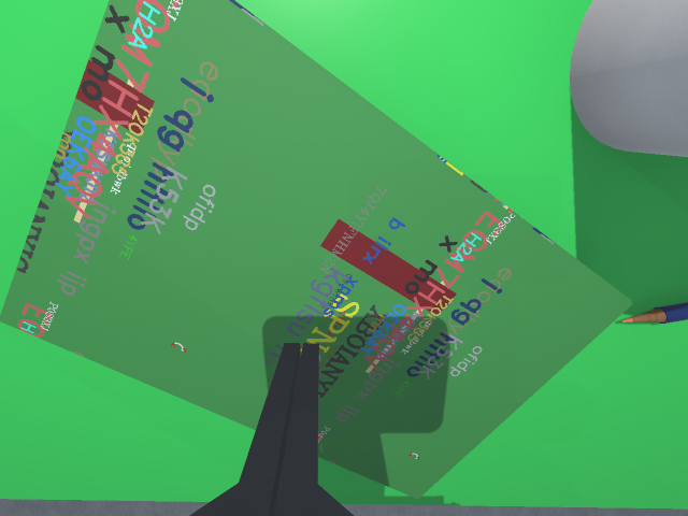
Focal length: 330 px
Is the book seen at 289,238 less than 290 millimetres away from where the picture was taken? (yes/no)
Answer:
Yes.
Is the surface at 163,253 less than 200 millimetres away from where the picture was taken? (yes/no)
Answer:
Yes.
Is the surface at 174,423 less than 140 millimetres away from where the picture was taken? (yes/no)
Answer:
No.
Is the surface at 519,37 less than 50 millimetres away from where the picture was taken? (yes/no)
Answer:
No.
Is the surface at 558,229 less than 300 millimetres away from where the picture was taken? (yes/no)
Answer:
Yes.
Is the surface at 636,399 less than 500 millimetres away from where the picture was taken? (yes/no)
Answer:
Yes.
